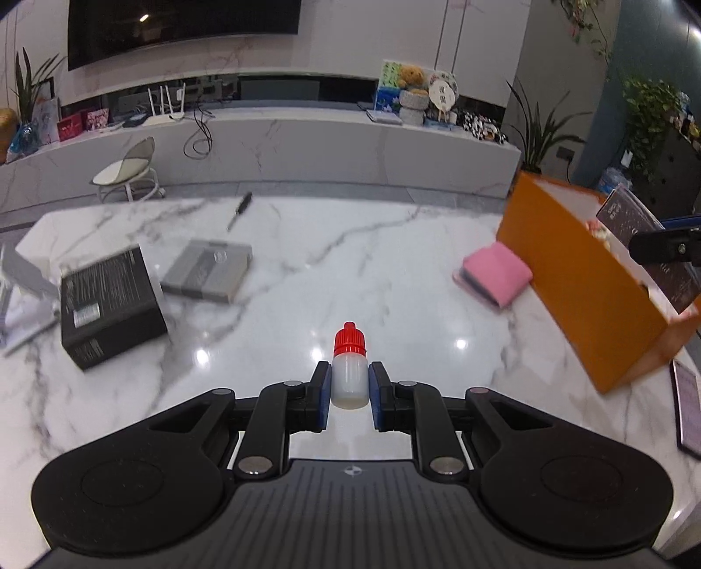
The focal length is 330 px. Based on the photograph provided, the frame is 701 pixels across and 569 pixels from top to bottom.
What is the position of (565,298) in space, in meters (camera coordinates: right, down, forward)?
(0.259, 0.006, 0.341)

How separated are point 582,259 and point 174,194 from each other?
1517 millimetres

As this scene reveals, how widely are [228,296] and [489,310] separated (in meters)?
0.287

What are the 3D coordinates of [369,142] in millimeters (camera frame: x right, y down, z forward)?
(76, -691, 1387)

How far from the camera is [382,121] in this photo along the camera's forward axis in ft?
4.523

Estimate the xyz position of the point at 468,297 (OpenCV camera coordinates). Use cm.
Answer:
(13.6, 0.5, 37.1)

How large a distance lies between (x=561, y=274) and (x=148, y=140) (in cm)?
142.6

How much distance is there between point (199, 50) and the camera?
1127 millimetres

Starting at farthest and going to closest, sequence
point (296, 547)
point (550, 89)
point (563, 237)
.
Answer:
point (550, 89)
point (563, 237)
point (296, 547)

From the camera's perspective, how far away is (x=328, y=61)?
4.277ft

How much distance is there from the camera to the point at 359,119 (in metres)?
1.368

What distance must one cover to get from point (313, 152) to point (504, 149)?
0.990 meters

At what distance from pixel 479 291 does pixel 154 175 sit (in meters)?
1.410

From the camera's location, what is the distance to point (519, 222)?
0.423m

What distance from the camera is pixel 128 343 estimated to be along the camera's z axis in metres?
0.250

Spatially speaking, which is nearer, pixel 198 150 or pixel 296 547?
pixel 296 547

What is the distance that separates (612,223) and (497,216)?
1.383 ft

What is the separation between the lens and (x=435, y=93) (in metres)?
1.382

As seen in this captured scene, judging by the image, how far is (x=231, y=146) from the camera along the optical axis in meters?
1.290

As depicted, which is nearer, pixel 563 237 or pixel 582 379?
pixel 582 379

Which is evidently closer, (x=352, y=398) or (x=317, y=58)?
(x=352, y=398)

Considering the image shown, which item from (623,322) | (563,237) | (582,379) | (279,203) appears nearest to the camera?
(623,322)

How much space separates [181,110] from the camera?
124.1 cm
